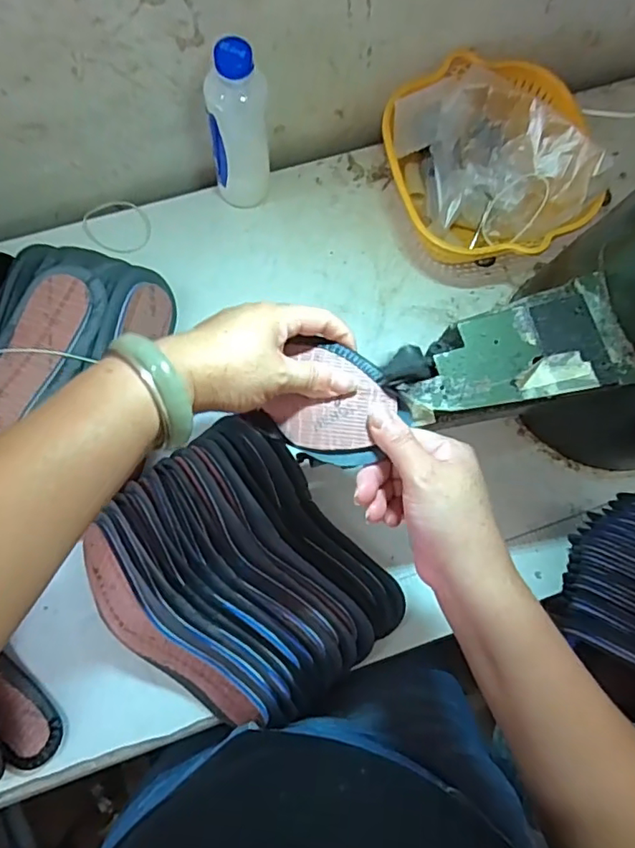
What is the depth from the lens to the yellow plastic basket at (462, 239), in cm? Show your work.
Edges: (380, 132), (587, 132)
Actual span parallel to the image plane ≈ 21.2 cm
Span in pixels = 587 − 380 = 207 px
Focal length ≈ 560 px
Distance = focal length × actual span ÷ span in pixels = 560 × 21.2 ÷ 207 = 57.4 cm
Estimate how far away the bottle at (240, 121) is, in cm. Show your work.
Edges: (232, 36), (239, 207)
Actual span parallel to the image plane ≈ 16.3 cm
Span in pixels = √((239 − 232)² + (207 − 36)²) = 171 px
Distance = focal length × actual span ÷ span in pixels = 560 × 16.3 ÷ 171 = 53.4 cm
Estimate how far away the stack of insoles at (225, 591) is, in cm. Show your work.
Edges: (136, 478), (333, 686)
Actual span parallel to the image plane ≈ 24.9 cm
Span in pixels = √((333 − 136)² + (686 − 478)²) = 286 px
Distance = focal length × actual span ÷ span in pixels = 560 × 24.9 ÷ 286 = 48.8 cm
